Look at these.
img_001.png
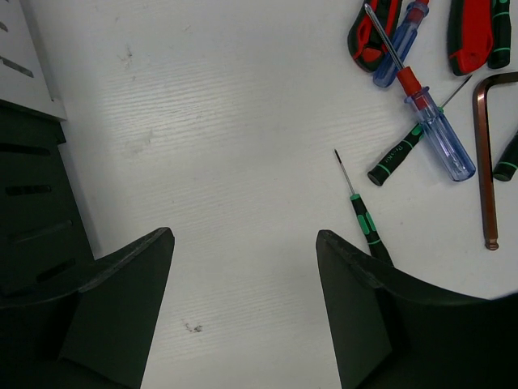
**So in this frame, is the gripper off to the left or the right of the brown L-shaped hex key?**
left

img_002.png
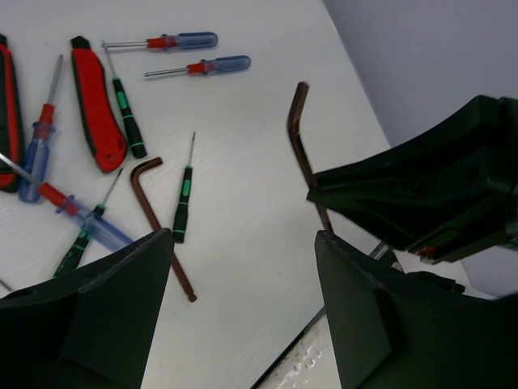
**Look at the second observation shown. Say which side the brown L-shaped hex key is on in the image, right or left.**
left

